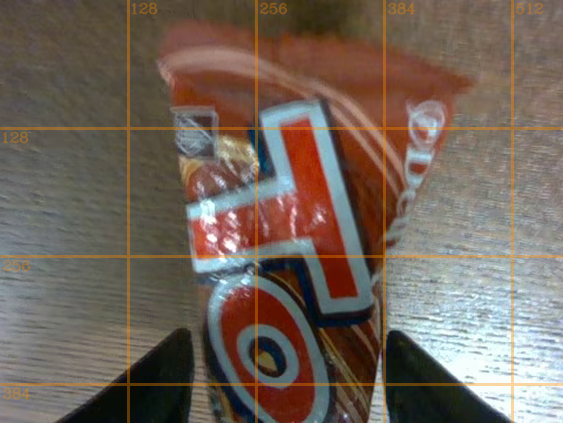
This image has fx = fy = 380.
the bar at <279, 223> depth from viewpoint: 7 cm.
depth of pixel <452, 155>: 9 cm.
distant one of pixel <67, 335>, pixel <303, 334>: Pixel <67, 335>.
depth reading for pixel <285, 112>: 7 cm.
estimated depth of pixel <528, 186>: 9 cm.
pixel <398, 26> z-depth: 8 cm.
